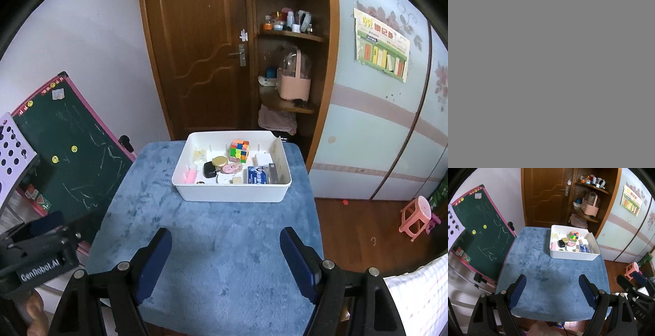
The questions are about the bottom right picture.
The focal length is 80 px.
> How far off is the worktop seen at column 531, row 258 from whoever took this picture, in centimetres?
Its depth is about 46.7 cm.
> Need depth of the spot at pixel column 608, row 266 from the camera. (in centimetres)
That's 125.5 cm.
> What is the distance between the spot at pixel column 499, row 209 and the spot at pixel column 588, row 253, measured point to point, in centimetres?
roughly 101.9 cm
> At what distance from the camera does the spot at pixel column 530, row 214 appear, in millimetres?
1418 mm, roughly.
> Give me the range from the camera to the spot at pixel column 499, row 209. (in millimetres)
It's roughly 687 mm from the lens.
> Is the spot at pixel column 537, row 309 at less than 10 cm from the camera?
No
